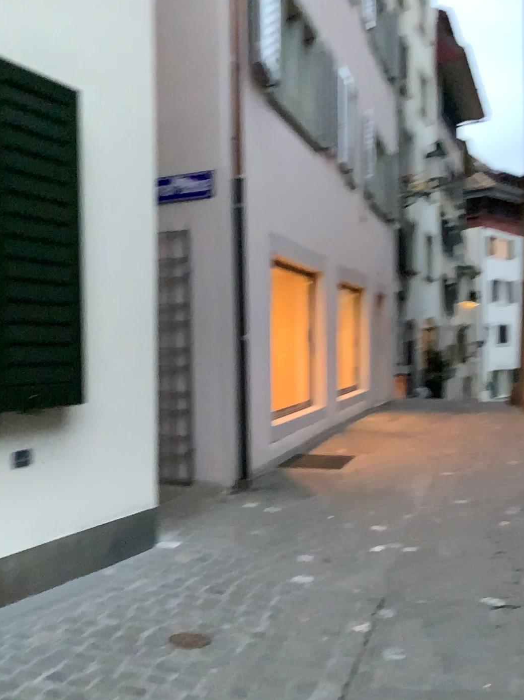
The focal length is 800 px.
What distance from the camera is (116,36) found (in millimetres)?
4604

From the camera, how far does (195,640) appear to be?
3342mm

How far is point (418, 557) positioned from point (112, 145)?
2.89 meters

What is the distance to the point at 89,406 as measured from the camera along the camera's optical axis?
4341 millimetres

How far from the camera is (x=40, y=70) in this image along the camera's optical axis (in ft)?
13.1

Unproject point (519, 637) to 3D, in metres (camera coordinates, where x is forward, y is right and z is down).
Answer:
(3.31, 1.08, 1.20)

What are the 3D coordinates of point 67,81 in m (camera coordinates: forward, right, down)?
(4.18, -1.00, -1.37)

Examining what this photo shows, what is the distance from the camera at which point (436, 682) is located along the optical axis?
9.63ft

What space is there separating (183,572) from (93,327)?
141 centimetres

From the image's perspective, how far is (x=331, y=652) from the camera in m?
3.26

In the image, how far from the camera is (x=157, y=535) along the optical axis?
4.92 metres

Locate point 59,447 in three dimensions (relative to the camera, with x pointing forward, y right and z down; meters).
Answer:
(4.12, -1.04, 0.50)

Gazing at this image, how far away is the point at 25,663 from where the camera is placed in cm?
305

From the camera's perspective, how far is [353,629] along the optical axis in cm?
350
